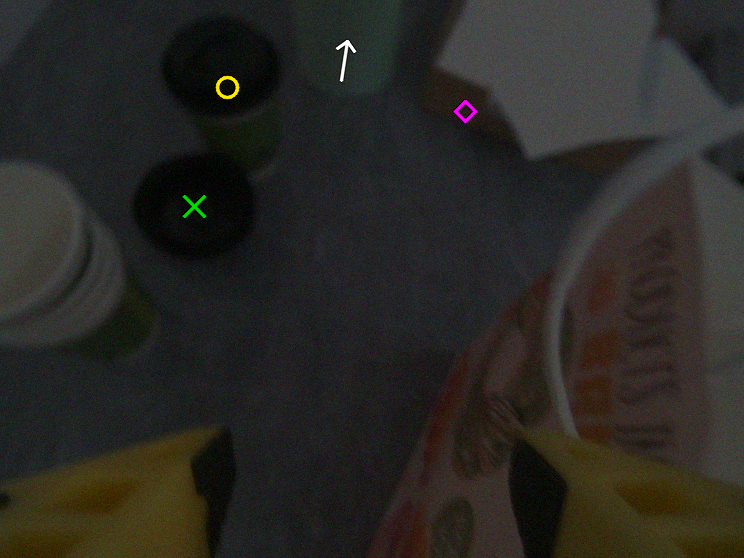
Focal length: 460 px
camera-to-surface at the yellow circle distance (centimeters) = 32
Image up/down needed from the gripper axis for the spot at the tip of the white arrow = up
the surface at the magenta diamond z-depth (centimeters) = 45
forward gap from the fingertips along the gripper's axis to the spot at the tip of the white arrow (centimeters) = 40
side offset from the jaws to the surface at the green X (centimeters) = left: 15
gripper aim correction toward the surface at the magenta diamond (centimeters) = right: 9 and up: 3
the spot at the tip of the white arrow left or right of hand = left
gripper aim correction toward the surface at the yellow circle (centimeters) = left: 10 and up: 5
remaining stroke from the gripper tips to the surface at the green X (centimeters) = 29
